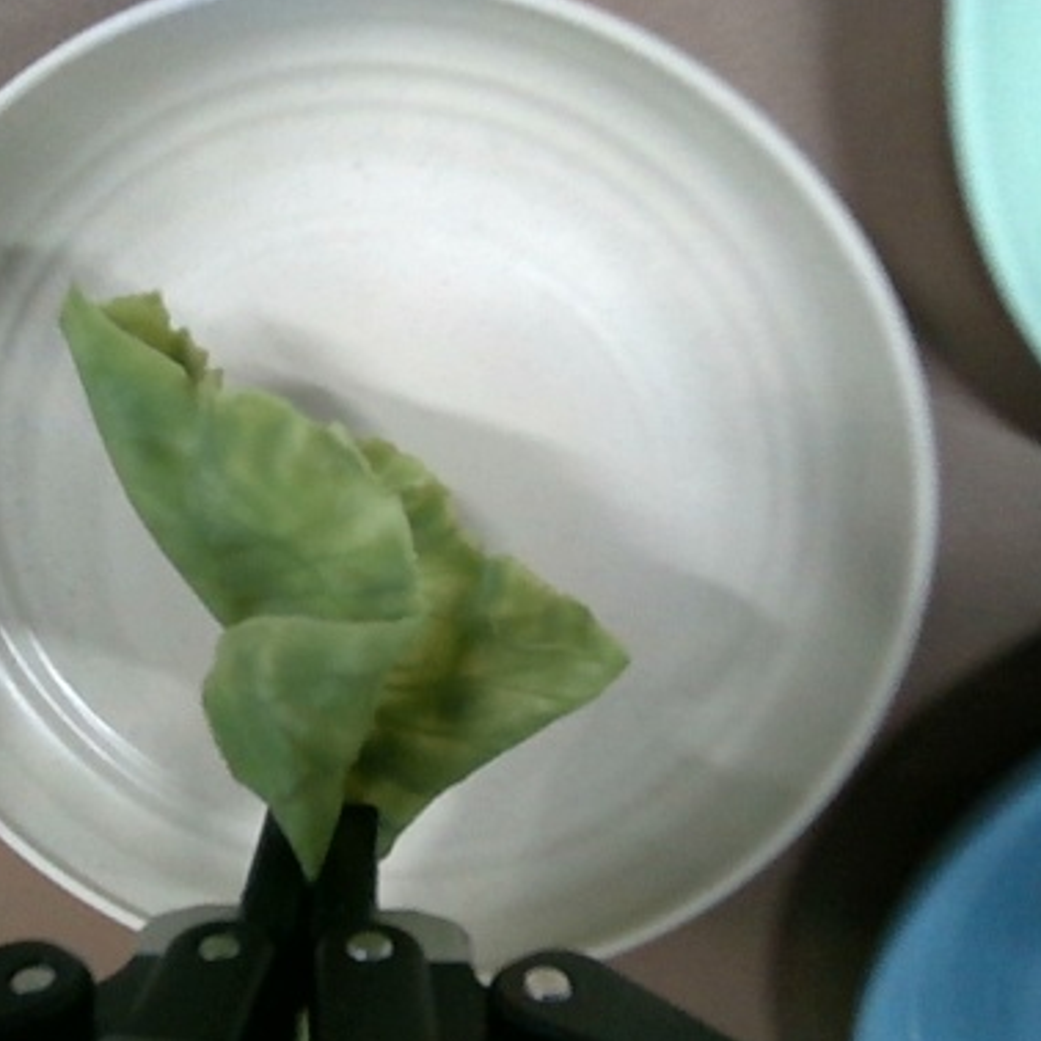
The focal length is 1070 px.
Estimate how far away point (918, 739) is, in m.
0.220
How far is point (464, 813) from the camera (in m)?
0.224
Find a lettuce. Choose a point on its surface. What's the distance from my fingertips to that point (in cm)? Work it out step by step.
Where the fingertips would meet: pixel (321, 900), depth ≈ 16.4 cm
Lettuce: pixel (389, 651), depth ≈ 14.3 cm
Ahead = object depth − fingertip depth = 14.3 − 16.4 = -2.1 cm
Right of the fingertips ≈ 1.0 cm
Down from the fingertips ≈ -4.2 cm
Distance = √(ahead² + right² + down²) = √((-2.1)² + 1.0² + (-4.2)²) = 4.8 cm
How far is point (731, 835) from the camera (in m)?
0.204
